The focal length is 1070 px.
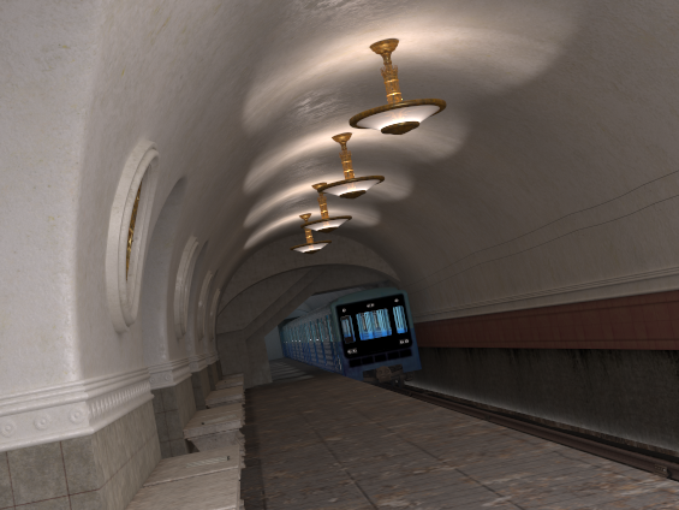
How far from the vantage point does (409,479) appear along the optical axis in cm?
828

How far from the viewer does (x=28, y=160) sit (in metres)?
4.91

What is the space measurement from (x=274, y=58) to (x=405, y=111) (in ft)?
5.38

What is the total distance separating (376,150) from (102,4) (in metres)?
12.9

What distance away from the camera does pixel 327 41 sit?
32.9 feet

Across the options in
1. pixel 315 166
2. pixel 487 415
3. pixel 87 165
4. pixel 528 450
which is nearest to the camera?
pixel 87 165

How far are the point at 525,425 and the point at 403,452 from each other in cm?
752

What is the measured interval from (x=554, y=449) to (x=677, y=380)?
15.4 ft

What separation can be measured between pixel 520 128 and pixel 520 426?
6013mm

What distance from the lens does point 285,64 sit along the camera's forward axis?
9.95m

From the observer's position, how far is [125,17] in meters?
4.90

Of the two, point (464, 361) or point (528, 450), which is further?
point (464, 361)

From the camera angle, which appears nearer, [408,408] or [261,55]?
[261,55]

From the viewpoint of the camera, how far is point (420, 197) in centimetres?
2033

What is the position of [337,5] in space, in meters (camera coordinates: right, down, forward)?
(-0.02, -2.10, 8.94)

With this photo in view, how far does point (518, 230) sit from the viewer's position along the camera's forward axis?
55.7 feet

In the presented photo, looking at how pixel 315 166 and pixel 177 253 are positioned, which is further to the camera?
pixel 315 166

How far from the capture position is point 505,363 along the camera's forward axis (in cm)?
2078

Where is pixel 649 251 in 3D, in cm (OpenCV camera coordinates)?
(359, -4, 1231)

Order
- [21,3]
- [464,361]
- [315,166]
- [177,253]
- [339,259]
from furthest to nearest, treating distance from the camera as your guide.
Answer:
1. [339,259]
2. [464,361]
3. [315,166]
4. [177,253]
5. [21,3]

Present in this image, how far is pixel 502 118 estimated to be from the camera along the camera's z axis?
43.9 feet

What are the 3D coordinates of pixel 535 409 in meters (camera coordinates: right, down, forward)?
(3.52, 2.77, 19.17)

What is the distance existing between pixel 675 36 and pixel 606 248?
5043mm
